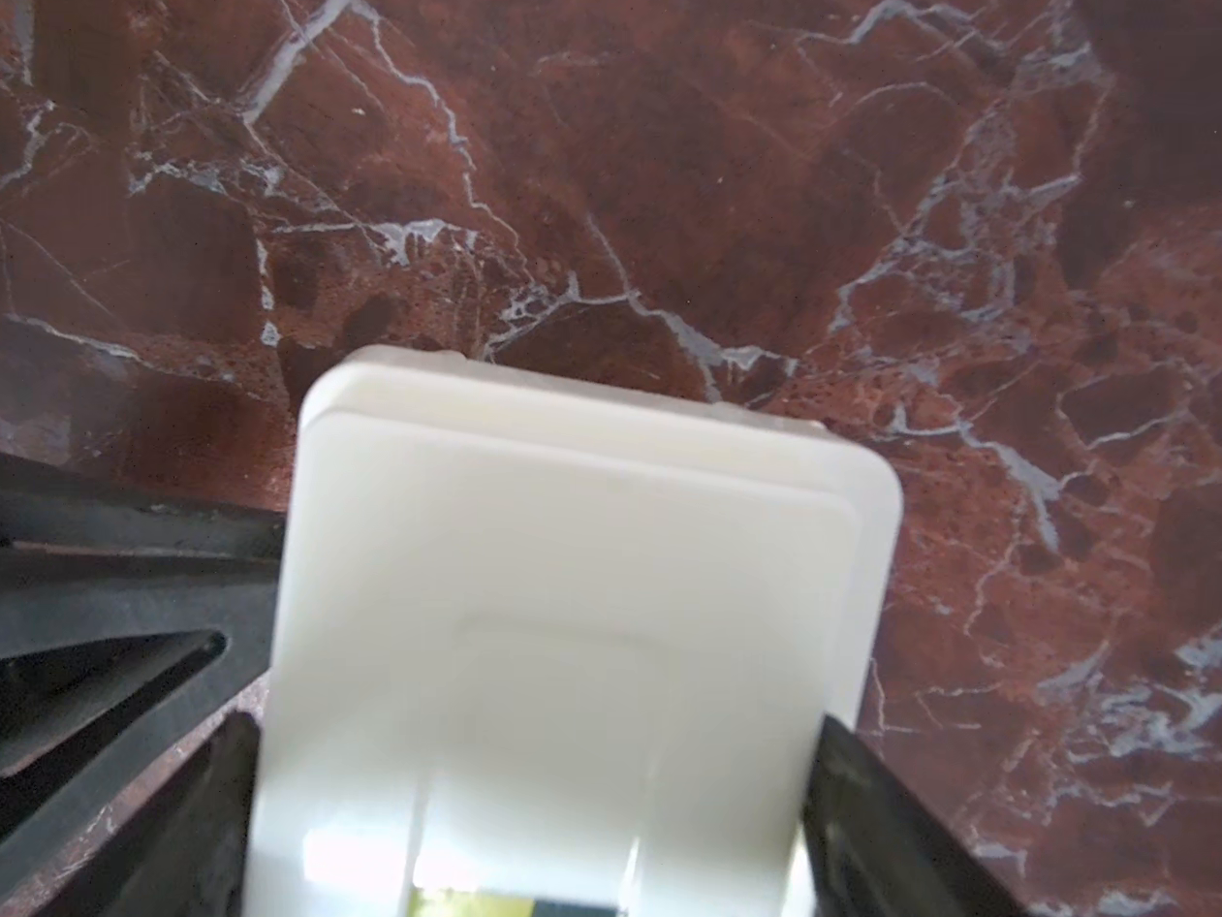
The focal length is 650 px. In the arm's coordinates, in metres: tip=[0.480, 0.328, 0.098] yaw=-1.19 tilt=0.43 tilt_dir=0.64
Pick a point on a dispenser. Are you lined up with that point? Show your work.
Dispenser: pixel (571, 587)
Spot straight below the gripper: (530, 737)
Gap right in the image ≈ 0.006 m
Gap up in the image ≈ 0.023 m
Image right, in the arm's axes = (cos(yaw), sin(yaw)) = (cos(-1.19), sin(-1.19)) = (0.372, -0.928)
Image up, in the arm's axes = (-sin(yaw), cos(yaw)) = (0.928, 0.372)
Move = gap right × image right + gap up × image up = 0.006 × (0.372, -0.928) + 0.023 × (0.928, 0.372) = (0.024, 0.003) m
Target = tip + move = (0.480, 0.328) + (0.024, 0.003) = (0.504, 0.331) m
Distance to move = √(0.024² + 0.003²) = 0.024 m
Lined up (within 0.02 m)? 0.024 ≥ 0.02, so no
